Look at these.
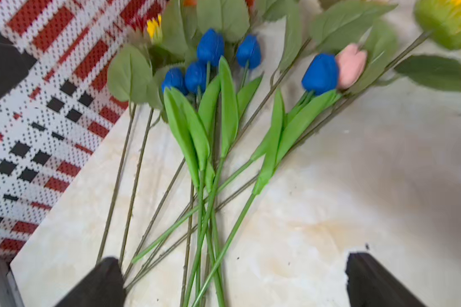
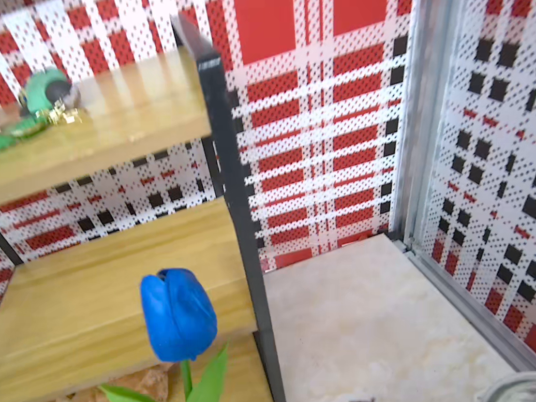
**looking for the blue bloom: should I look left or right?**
left

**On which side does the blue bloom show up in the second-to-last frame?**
right

